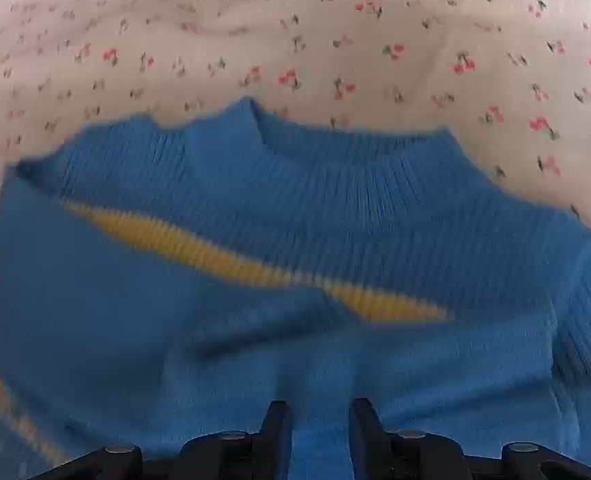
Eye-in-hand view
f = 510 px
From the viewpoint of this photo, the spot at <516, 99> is 0.269 meters away.
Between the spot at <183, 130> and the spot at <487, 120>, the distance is 0.169 meters.
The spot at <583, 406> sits 0.167 meters from the camera.
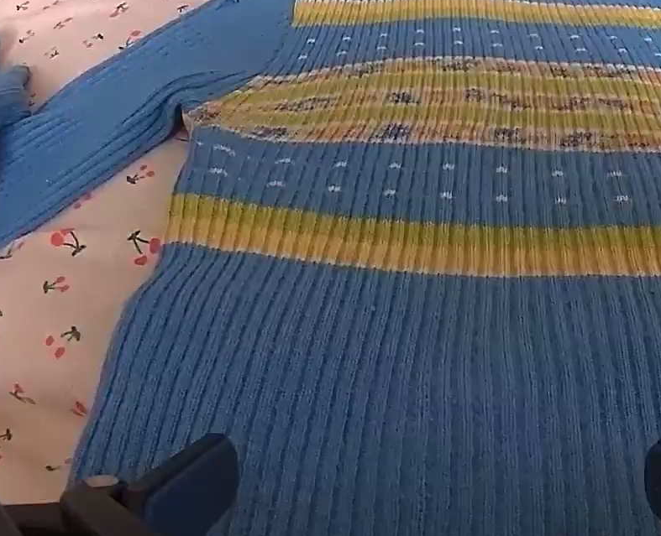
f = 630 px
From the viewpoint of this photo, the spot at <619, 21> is 0.296 meters away.
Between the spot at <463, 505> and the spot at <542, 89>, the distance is 0.189 meters.
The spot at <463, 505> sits 0.163 meters from the camera.
